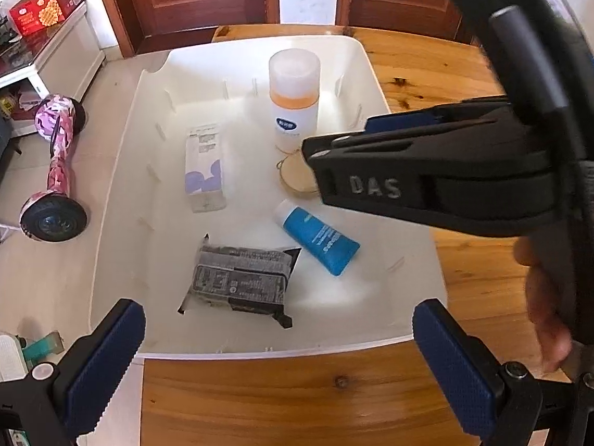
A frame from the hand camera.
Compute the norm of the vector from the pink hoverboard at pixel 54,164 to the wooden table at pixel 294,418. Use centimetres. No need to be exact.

approx. 120 cm

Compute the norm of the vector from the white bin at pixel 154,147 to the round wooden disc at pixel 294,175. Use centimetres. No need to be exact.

approx. 15 cm

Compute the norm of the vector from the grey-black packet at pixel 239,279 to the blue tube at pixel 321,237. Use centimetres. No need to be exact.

approx. 8 cm

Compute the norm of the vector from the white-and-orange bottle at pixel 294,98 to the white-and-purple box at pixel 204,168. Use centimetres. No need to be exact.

approx. 11 cm

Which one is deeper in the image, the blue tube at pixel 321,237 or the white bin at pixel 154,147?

the white bin

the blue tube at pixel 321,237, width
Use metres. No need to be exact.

approx. 0.03 m

